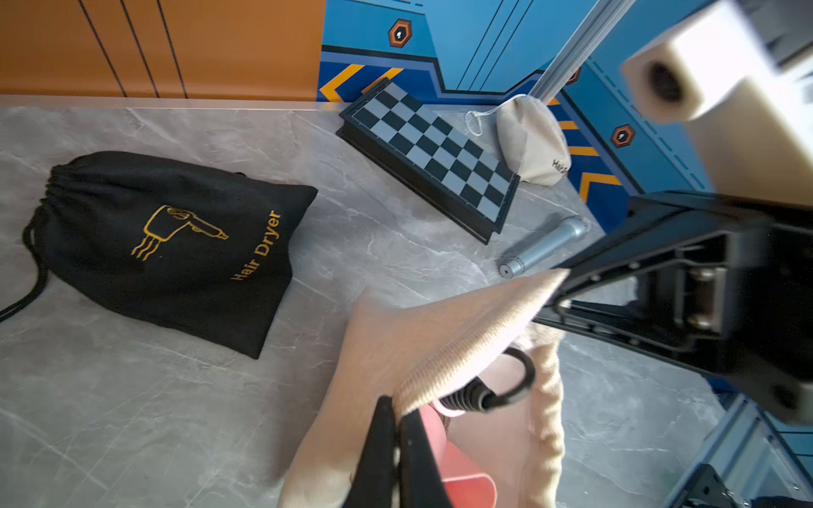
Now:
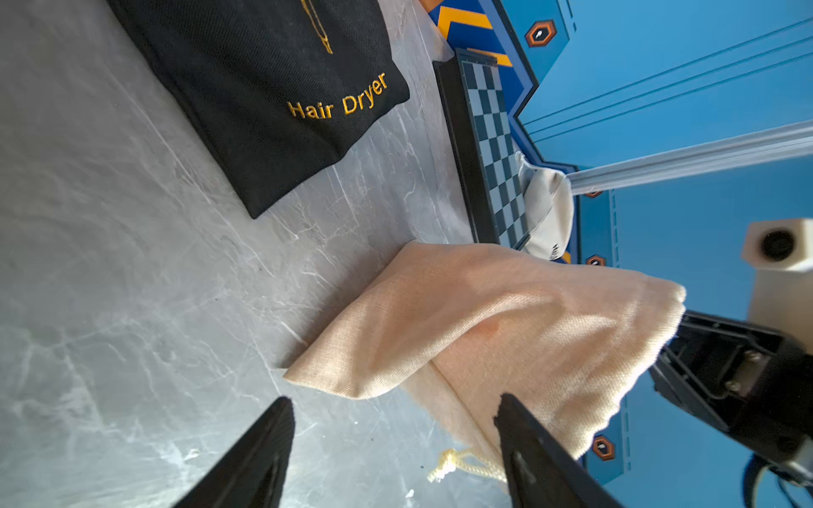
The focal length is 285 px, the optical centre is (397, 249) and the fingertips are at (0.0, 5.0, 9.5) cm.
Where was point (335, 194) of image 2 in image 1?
[307, 295]
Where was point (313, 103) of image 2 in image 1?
[242, 267]
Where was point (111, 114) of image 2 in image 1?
[151, 364]
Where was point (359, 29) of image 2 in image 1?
[241, 202]
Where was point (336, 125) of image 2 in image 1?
[267, 264]
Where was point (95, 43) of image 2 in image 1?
[127, 334]
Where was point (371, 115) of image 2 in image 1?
[284, 238]
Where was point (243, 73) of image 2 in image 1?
[194, 288]
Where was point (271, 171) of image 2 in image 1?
[248, 323]
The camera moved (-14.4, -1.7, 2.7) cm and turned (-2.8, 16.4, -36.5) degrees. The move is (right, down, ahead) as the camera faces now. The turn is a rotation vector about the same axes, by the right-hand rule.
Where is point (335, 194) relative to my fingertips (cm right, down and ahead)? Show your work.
Match in image 1: (307, 295)
Lens distortion: small
Without the rotation = (307, 295) rotated by (2.8, -16.4, 36.5) degrees = (204, 188)
Parallax in x = 204 - 335 = -131 px
Pixels from centre = 204 - 397 = -193 px
Depth = (focal length × move right - pixels from centre × move ahead) / parallax = (285 × (-14.4) - (-193) × 2.7) / (-131) = (-4104 - (-521.1)) / (-131) = -3582.9 / (-131) = 27.4 cm
Right of the camera ≈ -5.9 cm
Down from the camera ≈ -5.0 cm
Offset = (right, down, depth) - fingertips = (-5.9, -5.0, 27.4) - (0.0, 5.0, 9.5) = (-5.9, -10.0, 17.9) cm
Between the fingers? no
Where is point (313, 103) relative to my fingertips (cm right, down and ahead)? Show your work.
Match in image 1: (242, 267)
Lens distortion: small
Without the rotation = (242, 267) rotated by (2.8, -16.4, 36.5) degrees = (148, 109)
Parallax in x = 148 - 313 = -165 px
Pixels from centre = 148 - 397 = -249 px
Depth = (focal length × move right - pixels from centre × move ahead) / parallax = (285 × (-14.4) - (-249) × 2.7) / (-165) = (-4104 - (-672.3)) / (-165) = -3431.7 / (-165) = 20.8 cm
Right of the camera ≈ -6.1 cm
Down from the camera ≈ -10.0 cm
Offset = (right, down, depth) - fingertips = (-6.1, -10.0, 20.8) - (0.0, 5.0, 9.5) = (-6.1, -15.0, 11.3) cm
Between the fingers? no
